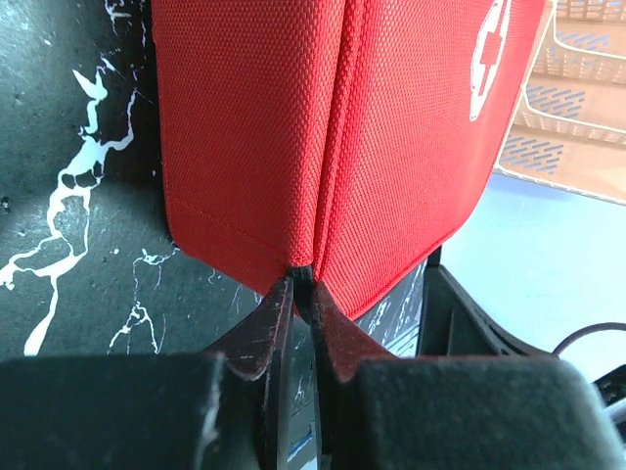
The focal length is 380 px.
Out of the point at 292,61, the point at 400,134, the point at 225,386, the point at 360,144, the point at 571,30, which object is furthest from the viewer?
the point at 571,30

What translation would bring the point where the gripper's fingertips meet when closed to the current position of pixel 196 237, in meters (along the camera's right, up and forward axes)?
(-0.049, 0.019, 0.028)

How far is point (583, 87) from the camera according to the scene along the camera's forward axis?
569 mm

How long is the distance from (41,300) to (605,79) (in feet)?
2.349

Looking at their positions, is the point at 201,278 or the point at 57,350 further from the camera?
the point at 201,278

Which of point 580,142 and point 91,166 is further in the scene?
point 580,142

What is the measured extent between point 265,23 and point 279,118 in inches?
1.04

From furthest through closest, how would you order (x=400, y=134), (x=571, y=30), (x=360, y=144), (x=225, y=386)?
(x=571, y=30) → (x=400, y=134) → (x=360, y=144) → (x=225, y=386)

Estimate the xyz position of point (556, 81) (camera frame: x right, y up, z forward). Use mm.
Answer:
(387, 241, 586)

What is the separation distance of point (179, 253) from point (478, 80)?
18.0 cm

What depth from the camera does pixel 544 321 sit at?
0.719 m

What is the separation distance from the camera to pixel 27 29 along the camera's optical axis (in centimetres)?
11.9

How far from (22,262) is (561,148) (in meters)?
0.691

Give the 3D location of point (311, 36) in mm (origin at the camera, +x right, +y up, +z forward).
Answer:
(1, 54, 103)

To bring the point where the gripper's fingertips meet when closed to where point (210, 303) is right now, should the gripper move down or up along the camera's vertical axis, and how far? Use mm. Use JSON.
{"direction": "down", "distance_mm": 22}

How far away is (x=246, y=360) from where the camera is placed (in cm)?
7.3

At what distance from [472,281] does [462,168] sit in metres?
0.612

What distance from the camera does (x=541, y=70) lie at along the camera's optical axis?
580 mm

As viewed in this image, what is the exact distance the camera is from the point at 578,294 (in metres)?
0.688

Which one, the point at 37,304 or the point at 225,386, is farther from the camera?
the point at 37,304

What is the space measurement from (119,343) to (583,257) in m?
0.769

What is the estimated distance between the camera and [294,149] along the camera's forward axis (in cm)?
11.9

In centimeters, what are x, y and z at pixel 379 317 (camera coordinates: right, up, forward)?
(10.9, -12.0, 57.4)

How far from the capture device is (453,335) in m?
0.299

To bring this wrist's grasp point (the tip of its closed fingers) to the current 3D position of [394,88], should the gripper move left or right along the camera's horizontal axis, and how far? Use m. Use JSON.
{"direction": "right", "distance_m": 0.032}

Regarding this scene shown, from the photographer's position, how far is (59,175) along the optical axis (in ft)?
0.465

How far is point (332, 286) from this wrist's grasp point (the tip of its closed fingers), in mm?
13
